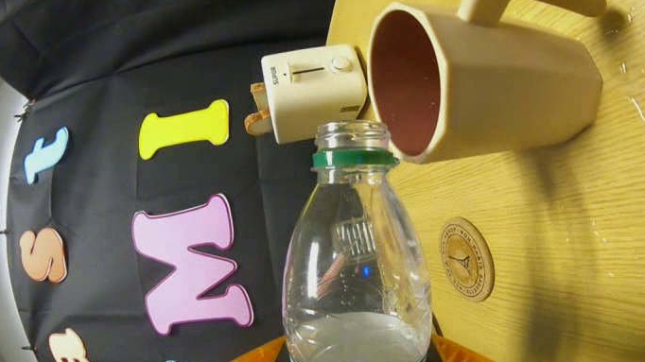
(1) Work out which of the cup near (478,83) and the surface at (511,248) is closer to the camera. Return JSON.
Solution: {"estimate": "cup near (478,83)"}
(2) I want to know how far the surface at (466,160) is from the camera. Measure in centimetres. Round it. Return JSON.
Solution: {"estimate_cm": 29}
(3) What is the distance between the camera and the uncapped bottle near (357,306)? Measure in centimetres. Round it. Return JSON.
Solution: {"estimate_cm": 10}
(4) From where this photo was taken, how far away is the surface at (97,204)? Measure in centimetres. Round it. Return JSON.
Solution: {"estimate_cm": 73}
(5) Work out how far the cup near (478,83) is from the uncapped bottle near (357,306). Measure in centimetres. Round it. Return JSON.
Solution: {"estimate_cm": 11}
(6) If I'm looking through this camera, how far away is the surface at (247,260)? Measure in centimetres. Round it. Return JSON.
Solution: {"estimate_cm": 68}
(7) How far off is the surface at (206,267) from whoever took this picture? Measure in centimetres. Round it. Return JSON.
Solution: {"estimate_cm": 67}
